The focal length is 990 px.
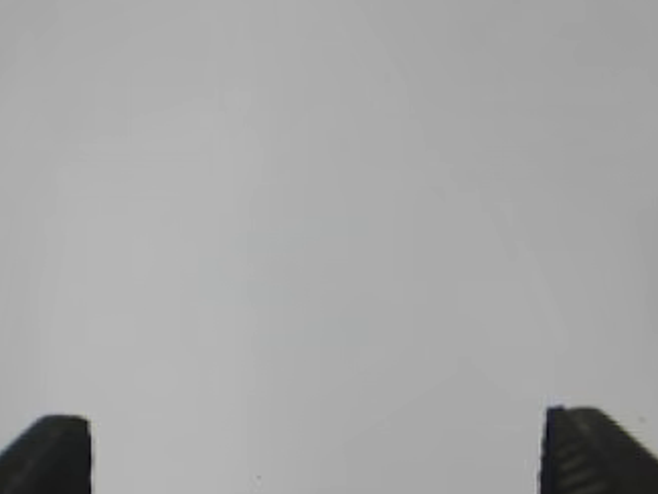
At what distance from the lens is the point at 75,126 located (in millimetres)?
482

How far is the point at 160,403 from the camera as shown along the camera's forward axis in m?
0.393

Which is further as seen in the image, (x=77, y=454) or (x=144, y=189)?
(x=144, y=189)

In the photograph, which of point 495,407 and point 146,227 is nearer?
point 495,407

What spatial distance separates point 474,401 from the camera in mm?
402

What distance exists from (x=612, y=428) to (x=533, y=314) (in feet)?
1.066

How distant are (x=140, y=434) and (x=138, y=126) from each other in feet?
0.548

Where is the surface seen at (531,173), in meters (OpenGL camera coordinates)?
(0.098, 0.036, -0.482)

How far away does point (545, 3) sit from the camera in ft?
1.851

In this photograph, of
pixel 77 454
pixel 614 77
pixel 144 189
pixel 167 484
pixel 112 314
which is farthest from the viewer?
pixel 614 77

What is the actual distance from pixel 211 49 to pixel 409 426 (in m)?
0.237

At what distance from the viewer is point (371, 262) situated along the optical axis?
1.455 feet

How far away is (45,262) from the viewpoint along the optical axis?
1.417 feet

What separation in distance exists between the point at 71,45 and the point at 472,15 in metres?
0.216

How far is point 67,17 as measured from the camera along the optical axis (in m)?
0.531

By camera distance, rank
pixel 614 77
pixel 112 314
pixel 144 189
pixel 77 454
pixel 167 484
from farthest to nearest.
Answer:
pixel 614 77 > pixel 144 189 > pixel 112 314 > pixel 167 484 > pixel 77 454

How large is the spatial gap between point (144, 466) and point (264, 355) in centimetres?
6.7

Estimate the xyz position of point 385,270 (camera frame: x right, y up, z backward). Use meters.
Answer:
(0.025, -0.010, -0.441)

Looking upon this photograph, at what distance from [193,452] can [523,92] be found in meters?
0.260

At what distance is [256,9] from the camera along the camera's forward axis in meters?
0.545

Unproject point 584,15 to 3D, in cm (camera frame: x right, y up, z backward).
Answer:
(14.2, 12.9, -55.9)

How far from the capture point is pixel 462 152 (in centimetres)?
48.8

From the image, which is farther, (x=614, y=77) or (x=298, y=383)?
(x=614, y=77)
